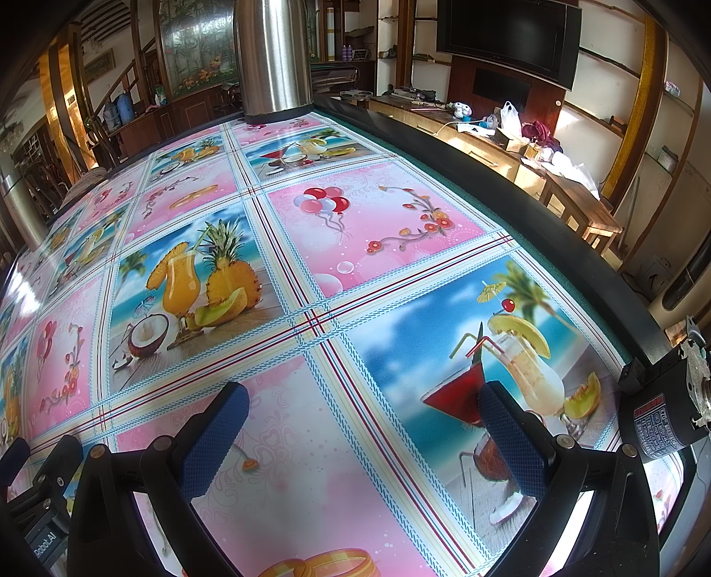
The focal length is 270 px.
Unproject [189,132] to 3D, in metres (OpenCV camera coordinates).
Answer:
(-0.345, -0.346, 0.381)

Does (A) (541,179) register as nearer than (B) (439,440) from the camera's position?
No

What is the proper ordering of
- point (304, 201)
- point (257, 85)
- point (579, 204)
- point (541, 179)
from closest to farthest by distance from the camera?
point (304, 201) < point (257, 85) < point (579, 204) < point (541, 179)

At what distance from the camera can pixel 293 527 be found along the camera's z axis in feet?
0.260

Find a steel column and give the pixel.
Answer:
(273, 58)

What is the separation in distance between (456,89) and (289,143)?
2615 mm

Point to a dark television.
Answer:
[507,35]

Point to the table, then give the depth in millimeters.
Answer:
(510, 208), 195 millimeters

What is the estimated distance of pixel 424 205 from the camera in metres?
0.202

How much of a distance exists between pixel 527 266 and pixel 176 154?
49.6cm

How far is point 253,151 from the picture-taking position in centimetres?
28.4

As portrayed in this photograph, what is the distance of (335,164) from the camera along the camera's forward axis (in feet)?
0.810

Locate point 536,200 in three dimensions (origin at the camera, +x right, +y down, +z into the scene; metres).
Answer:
(0.168, -0.103, 0.212)

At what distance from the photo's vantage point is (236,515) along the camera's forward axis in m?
0.080

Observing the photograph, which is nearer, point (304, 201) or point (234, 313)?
point (234, 313)

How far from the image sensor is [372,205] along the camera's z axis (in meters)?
0.200

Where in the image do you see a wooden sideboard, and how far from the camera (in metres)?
[529,178], 1.286 metres

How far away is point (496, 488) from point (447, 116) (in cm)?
253.3

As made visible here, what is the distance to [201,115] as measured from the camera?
2004mm

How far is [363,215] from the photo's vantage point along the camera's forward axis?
0.192 m

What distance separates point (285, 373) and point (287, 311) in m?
0.035
